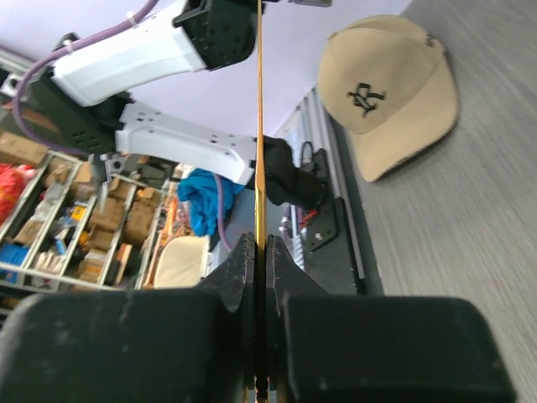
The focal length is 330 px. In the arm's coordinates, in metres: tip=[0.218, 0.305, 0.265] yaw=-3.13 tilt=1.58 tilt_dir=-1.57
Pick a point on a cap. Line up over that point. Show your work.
Cap: at (387, 86)
Going straight down, the gripper lands at: (528, 345)
Gap right in the picture ≈ 0.007 m (measured in the arm's xy plane; from this camera angle, the point appears left of the landing spot)
Gap up in the picture ≈ 0.316 m
Picture right, in the arm's axes = (cos(yaw), sin(yaw)) = (cos(-3.13), sin(-3.13)) = (-1.000, -0.012)
Picture up, in the arm's axes = (-sin(yaw), cos(yaw)) = (0.012, -1.000)
Move = gap right · picture right + gap up · picture up = 0.007 · (-1.000, -0.012) + 0.316 · (0.012, -1.000) = (-0.003, -0.316) m
New position = tip + move = (0.218, 0.305) + (-0.003, -0.316) = (0.215, -0.011) m
Distance to move = √((-0.003)² + (-0.316)²) = 0.316 m
Lined up before the move (within 0.02 m)? 0.316 ≥ 0.02, so no
